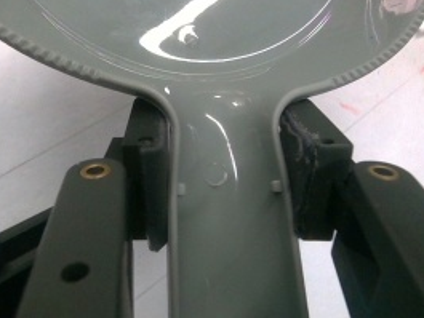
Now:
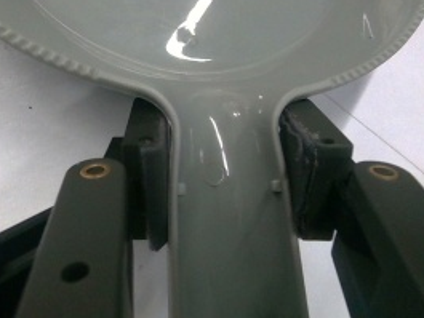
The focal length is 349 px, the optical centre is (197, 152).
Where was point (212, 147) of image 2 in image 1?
moved
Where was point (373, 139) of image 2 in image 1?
hidden
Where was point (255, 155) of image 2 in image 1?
moved
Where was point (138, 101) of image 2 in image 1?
on the gripper
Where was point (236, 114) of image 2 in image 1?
moved
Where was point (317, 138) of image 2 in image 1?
on the gripper
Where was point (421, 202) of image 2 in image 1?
on the gripper
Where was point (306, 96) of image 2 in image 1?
on the gripper
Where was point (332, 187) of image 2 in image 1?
on the gripper
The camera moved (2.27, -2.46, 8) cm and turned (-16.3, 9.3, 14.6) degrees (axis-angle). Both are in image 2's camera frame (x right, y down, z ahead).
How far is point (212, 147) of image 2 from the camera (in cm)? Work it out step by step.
In image 1: it moved, so can't triangulate
Depth ≈ 9.2 cm
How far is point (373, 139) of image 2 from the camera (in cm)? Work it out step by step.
In image 1: hidden, so can't triangulate
Depth ≈ 13.7 cm
